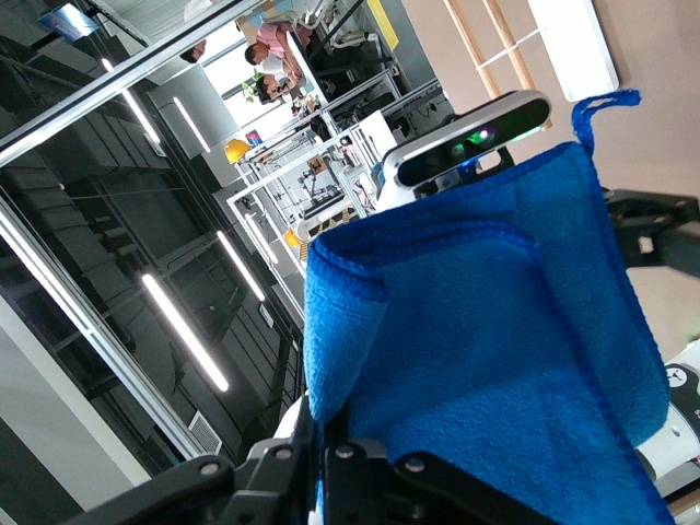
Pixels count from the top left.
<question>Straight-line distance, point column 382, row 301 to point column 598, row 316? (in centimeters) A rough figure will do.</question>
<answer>11cm</answer>
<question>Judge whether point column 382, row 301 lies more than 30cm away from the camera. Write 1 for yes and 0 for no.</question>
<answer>0</answer>
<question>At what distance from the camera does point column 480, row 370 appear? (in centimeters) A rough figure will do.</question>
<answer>16cm</answer>
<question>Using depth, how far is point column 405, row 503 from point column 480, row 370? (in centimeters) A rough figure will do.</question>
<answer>7cm</answer>
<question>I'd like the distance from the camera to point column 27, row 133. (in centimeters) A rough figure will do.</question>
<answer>101cm</answer>
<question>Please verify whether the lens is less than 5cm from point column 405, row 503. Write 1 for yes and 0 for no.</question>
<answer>0</answer>
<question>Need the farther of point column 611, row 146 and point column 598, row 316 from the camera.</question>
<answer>point column 611, row 146</answer>
